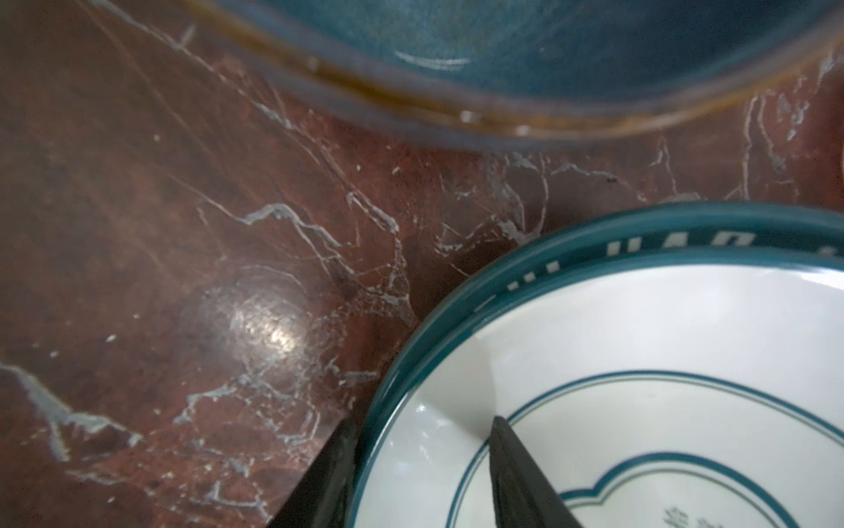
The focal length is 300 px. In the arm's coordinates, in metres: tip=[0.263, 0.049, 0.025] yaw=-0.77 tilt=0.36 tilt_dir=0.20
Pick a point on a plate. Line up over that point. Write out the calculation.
Plate: pixel (657, 369)
Where the gripper would land: (419, 434)
Gap right in the image ≈ 0.064 m
Gap up in the image ≈ 0.024 m
Image right, in the arm's axes = (cos(yaw), sin(yaw)) = (cos(-0.77), sin(-0.77)) = (0.718, -0.696)
Image up, in the arm's axes = (-sin(yaw), cos(yaw)) = (0.696, 0.718)
Move = gap right × image right + gap up × image up = 0.064 × (0.718, -0.696) + 0.024 × (0.696, 0.718) = (0.063, -0.027) m
Goal = tip + move = (0.263, 0.049) + (0.063, -0.027) = (0.326, 0.022) m
Distance to move = √(0.063² + (-0.027)²) = 0.069 m
Lined up already (within 0.02 m)? 0.069 ≥ 0.02, so no
